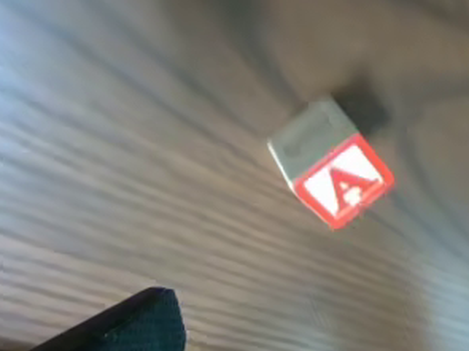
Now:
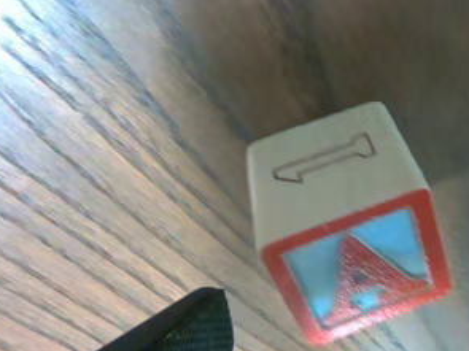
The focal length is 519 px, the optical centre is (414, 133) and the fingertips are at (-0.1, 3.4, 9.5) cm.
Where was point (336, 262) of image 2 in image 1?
[330, 183]
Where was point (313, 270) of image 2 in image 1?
[321, 190]
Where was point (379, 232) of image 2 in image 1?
[344, 162]
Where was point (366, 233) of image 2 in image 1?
[338, 164]
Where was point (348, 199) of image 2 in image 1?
[323, 150]
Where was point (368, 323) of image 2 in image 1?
[358, 211]
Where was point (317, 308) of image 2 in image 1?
[330, 209]
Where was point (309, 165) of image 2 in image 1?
[300, 140]
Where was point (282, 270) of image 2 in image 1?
[301, 191]
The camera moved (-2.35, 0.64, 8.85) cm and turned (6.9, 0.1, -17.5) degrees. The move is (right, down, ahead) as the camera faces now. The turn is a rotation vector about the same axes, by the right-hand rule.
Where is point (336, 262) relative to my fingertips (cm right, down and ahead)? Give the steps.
Same point in image 1: (330, 183)
Lens distortion: small
Corrected for the turn = (330, 183) rotated by (-6.9, -0.1, 17.5) degrees = (307, 218)
Shift in y = 218 - 262 = -44 px
Pixels from centre = 218 - 133 = 85 px
Depth = (focal length × move down - pixels from centre × move ahead) / shift = (519 × 0.64 - 85 × 8.85) / (-44) = (332.16 - 752.25) / (-44) = -420.09 / (-44) = 9.5 cm
Right of the camera = (x - centre x) × depth / focal length = (336 - 414) × 9.5 / 519 = -1.4 cm
Down from the camera = (y - centre y) × depth / focal length = (262 - 133) × 9.5 / 519 = 2.4 cm
From the fingertips = (right, down, depth) - fingertips = (-1.4, 2.4, 9.5) - (-0.1, 3.4, 9.5) = (-1.3, -1.0, 0.0) cm
Between the fingers? yes
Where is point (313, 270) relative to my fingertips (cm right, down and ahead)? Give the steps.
Same point in image 1: (321, 190)
Lens distortion: small
Corrected for the turn = (321, 190) rotated by (-6.9, -0.1, 17.5) degrees = (296, 222)
Shift in y = 222 - 270 = -48 px
Pixels from centre = 222 - 133 = 89 px
Depth = (focal length × move down - pixels from centre × move ahead) / shift = (519 × 0.64 - 89 × 8.85) / (-48) = (332.16 - 787.65) / (-48) = -455.49 / (-48) = 9.5 cm
Right of the camera = (x - centre x) × depth / focal length = (313 - 414) × 9.5 / 519 = -1.8 cm
Down from the camera = (y - centre y) × depth / focal length = (270 - 133) × 9.5 / 519 = 2.5 cm
From the fingertips = (right, down, depth) - fingertips = (-1.8, 2.5, 9.5) - (-0.1, 3.4, 9.5) = (-1.7, -0.9, 0.0) cm
Between the fingers? yes
